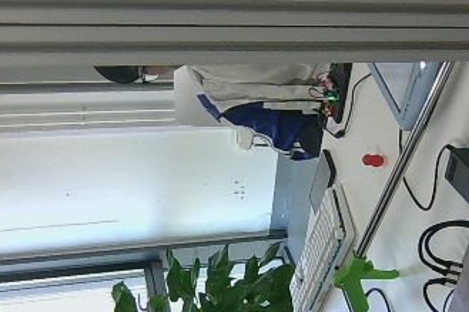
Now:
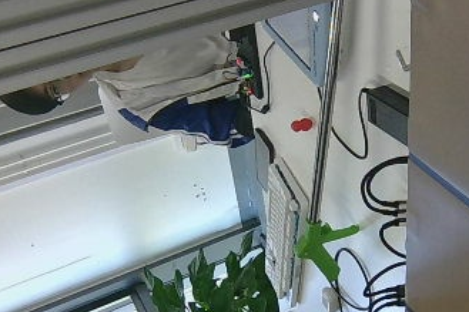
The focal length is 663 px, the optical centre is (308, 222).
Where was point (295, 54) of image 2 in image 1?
[389, 93]
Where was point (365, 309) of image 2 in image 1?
out of view
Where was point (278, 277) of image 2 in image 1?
[301, 296]
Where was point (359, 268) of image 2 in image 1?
out of view
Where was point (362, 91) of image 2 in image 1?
[446, 147]
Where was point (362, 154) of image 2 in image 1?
[426, 206]
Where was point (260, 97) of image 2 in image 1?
[337, 121]
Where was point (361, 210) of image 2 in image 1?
[409, 258]
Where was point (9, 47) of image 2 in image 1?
[161, 24]
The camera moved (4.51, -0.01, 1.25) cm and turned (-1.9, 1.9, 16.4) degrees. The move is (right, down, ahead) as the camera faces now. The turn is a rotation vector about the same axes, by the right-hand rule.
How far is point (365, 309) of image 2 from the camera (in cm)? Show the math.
Same point in image 1: out of view, so can't triangulate
Estimated depth ~ 121.6 cm
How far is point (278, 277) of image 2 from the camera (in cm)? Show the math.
Same point in image 1: (301, 296)
Lens distortion: small
Corrected for the turn = (301, 296) rotated by (1.9, -1.9, -16.4) degrees = (297, 276)
Parallax in x = 297 - 278 = 19 px
Pixels from centre = 297 - 308 = -11 px
Depth = (focal length * move right - pixels from centre * move ahead) / parallax = (663 * 4.51 - (-11) * 1.25) / 19 = (2990.13 - (-13.75)) / 19 = 3003.88 / 19 = 158.1 cm
